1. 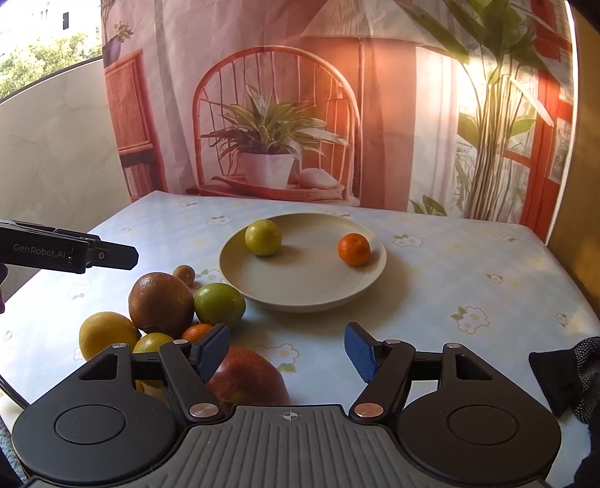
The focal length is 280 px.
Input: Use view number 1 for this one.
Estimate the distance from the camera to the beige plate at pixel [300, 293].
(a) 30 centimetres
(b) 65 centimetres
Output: a
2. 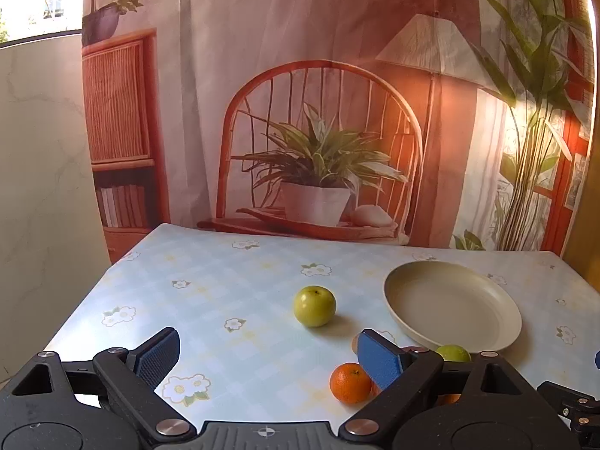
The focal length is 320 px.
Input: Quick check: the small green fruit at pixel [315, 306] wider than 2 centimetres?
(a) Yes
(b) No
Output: a
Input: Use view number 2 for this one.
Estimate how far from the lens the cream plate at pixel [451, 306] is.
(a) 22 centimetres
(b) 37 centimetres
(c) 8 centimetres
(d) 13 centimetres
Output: b
